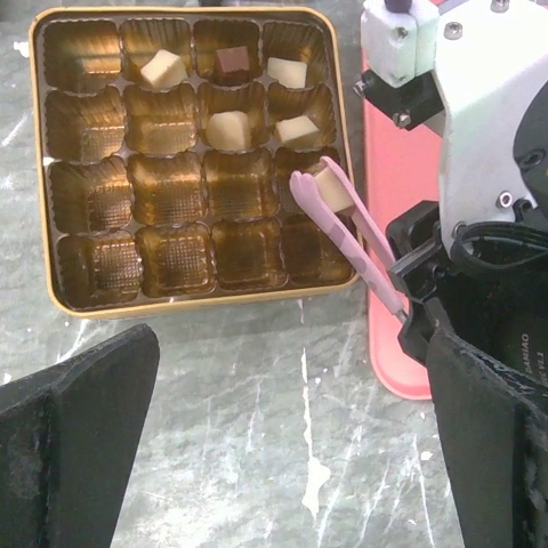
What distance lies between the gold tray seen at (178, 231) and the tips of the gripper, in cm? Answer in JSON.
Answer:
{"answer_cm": 19.5}
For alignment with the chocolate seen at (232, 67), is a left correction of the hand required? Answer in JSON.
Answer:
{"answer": true}
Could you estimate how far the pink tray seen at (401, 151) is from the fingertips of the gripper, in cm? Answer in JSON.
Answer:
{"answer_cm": 26.0}
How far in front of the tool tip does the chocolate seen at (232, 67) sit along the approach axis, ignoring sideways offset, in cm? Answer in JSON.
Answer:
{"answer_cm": 22.3}
